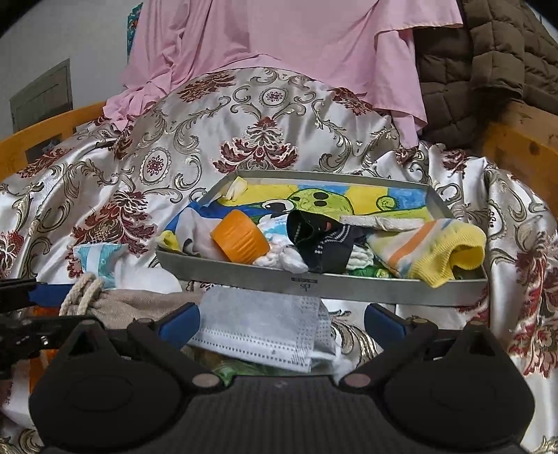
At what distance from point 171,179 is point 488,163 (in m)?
0.58

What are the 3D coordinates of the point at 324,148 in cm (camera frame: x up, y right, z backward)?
(17.9, 8.0, -46.6)

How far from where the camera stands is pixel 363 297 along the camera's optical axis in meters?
0.23

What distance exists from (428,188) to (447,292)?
254 millimetres

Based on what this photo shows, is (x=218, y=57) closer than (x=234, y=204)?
No

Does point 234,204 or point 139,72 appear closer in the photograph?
point 234,204

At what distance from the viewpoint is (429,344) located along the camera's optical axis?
0.240 ft

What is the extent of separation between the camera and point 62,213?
294mm

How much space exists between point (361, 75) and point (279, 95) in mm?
406

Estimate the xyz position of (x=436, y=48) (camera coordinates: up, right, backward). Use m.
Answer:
(0.501, 0.396, -0.432)

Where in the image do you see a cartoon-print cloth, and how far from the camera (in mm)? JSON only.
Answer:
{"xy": [331, 199], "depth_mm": 411}

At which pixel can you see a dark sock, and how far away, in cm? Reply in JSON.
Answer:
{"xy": [321, 241], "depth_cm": 22.7}

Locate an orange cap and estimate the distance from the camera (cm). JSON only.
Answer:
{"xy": [241, 238], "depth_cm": 24.4}

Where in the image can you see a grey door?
(42, 94)

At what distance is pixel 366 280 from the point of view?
0.698ft

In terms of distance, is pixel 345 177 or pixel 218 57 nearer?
pixel 345 177

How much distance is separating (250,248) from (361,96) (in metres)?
0.74

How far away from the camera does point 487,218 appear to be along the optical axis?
0.28 meters

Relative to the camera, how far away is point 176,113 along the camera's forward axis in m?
0.49

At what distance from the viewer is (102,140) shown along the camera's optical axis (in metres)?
0.44

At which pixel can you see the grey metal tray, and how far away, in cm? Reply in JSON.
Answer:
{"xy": [349, 288], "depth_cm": 22.2}

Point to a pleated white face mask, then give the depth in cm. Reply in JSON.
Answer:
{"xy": [258, 325], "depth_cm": 15.0}

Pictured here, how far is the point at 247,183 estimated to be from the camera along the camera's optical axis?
1.495 ft
